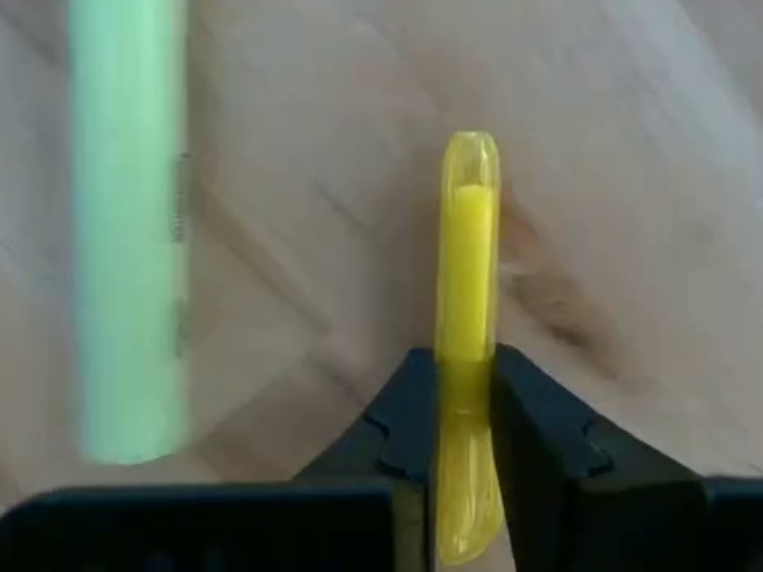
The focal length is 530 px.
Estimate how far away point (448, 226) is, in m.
0.090
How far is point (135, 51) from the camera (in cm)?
8.2
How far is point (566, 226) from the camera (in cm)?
10.8
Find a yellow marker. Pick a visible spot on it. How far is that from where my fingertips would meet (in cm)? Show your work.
Where the fingertips would meet: at (469, 368), depth ≈ 10.9 cm
Yellow marker: at (470, 369), depth ≈ 9.2 cm
Ahead = object depth - fingertip depth = 9.2 - 10.9 = -1.7 cm
Right of the fingertips ≈ -0.1 cm
Down from the fingertips ≈ -0.3 cm
Straight-line distance = √(ahead² + right² + down²) = √((-1.7)² + (-0.1)² + (-0.3)²) = 1.7 cm
